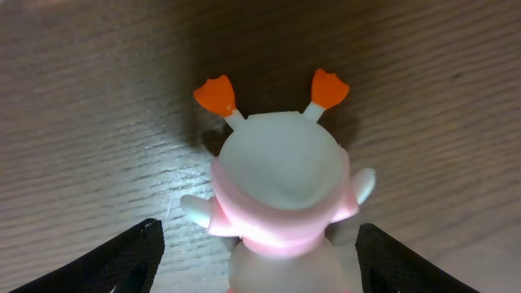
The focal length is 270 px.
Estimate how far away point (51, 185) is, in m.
0.130
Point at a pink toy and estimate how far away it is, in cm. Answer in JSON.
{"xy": [288, 191], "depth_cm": 8.9}
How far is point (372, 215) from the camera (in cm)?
14.3
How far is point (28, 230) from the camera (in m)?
0.138
